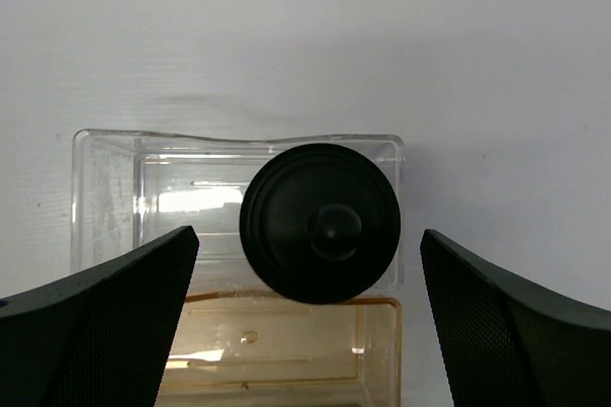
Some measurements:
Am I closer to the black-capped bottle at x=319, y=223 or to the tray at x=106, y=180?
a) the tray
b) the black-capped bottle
b)
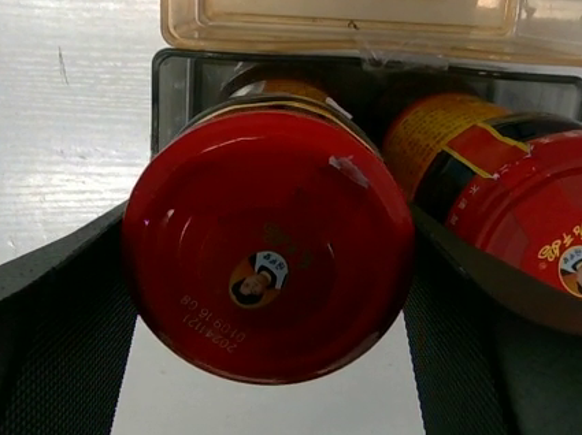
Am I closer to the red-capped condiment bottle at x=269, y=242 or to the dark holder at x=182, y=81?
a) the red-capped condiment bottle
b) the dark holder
a)
